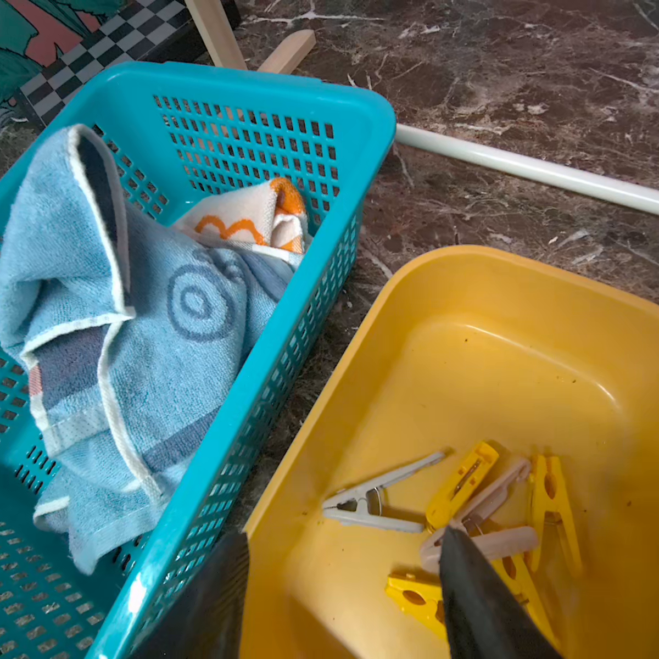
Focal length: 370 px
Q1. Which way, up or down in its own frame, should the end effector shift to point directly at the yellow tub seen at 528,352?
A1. Move the gripper down.

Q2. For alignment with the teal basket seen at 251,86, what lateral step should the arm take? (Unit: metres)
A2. 0.057 metres to the left, roughly.

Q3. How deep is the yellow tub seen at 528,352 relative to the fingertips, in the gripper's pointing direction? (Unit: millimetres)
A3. It's 143 millimetres.

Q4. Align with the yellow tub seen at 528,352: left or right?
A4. Right, I think.

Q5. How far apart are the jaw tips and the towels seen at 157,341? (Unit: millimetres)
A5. Approximately 154 millimetres.

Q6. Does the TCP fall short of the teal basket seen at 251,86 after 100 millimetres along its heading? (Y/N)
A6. Y.

